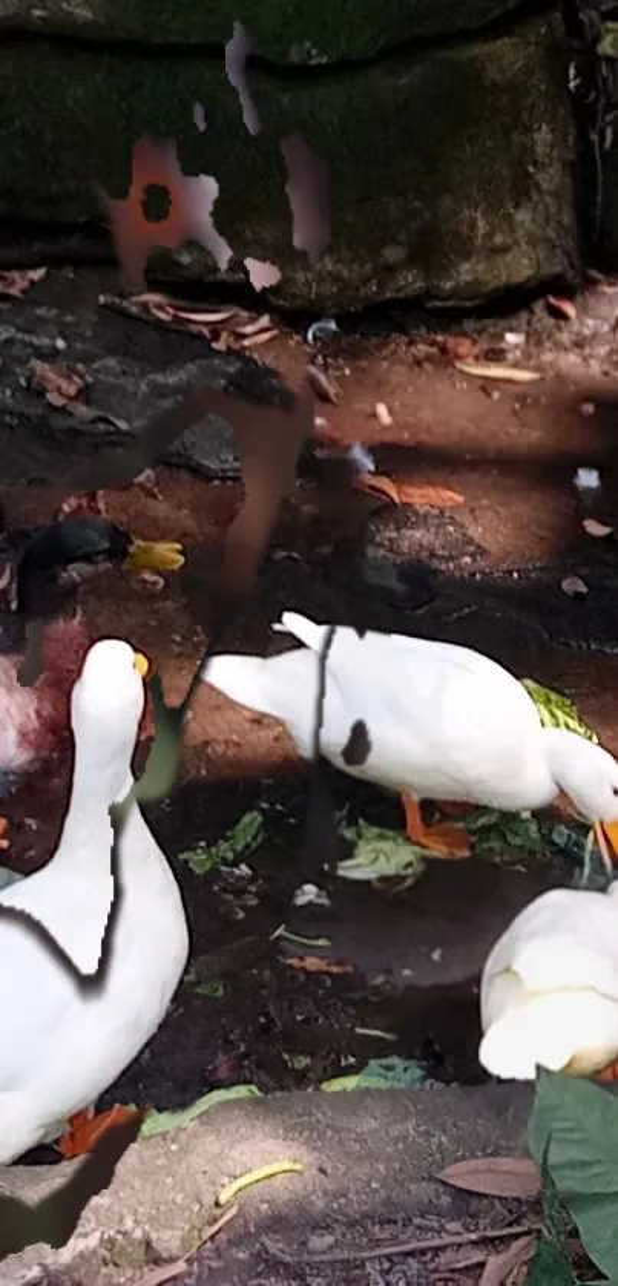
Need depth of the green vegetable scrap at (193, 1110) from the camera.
2.387 m.

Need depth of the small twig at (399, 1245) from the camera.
2.212 m.

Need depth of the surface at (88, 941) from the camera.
2.199 m.

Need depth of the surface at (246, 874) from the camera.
2.788 m.

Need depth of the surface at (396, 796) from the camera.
2.813 m.

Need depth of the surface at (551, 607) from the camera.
3.506 m.

